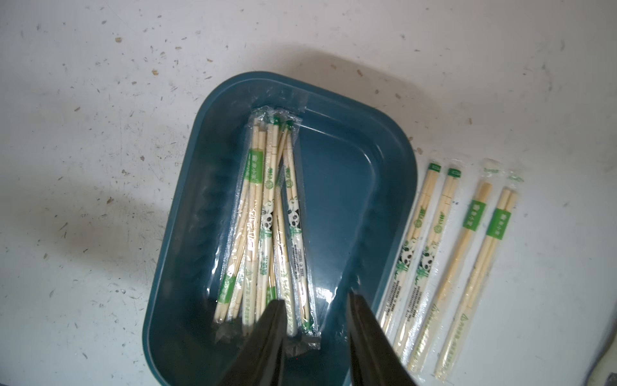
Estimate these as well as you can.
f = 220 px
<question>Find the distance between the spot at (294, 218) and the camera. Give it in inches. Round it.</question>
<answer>8 inches</answer>
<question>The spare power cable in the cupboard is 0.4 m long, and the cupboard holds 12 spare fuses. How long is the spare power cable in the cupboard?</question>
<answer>The spare power cable is 0.4 m long.</answer>
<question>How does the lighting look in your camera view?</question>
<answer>It is rather dim and uneven, with soft shadows on the surface.</answer>
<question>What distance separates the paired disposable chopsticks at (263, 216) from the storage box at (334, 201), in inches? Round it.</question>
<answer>3 inches</answer>
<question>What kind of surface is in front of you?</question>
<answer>A speckled, whitish tabletop</answer>
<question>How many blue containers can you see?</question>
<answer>Just one</answer>
